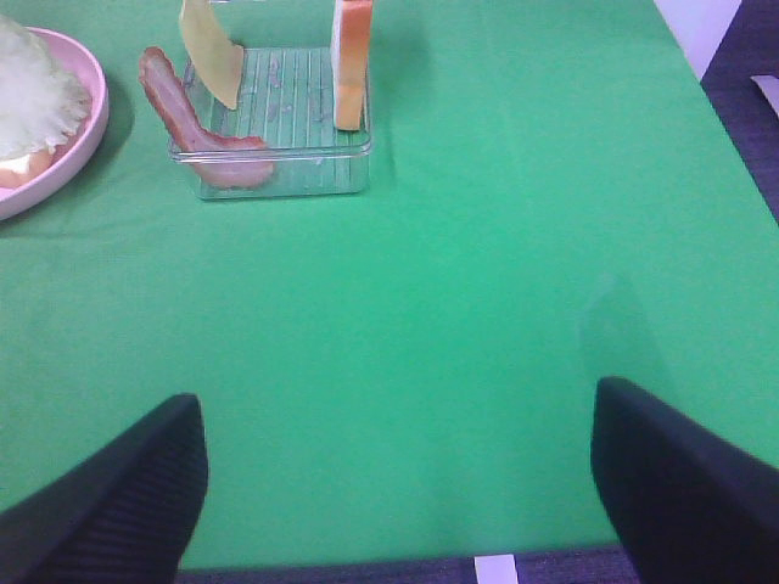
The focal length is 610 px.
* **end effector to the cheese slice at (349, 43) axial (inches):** 13.0
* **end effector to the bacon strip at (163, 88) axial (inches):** 12.1
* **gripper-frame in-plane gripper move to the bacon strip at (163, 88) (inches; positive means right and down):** -5.4, -1.6
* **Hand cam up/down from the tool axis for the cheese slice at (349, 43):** up
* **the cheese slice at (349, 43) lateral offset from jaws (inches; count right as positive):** -0.8
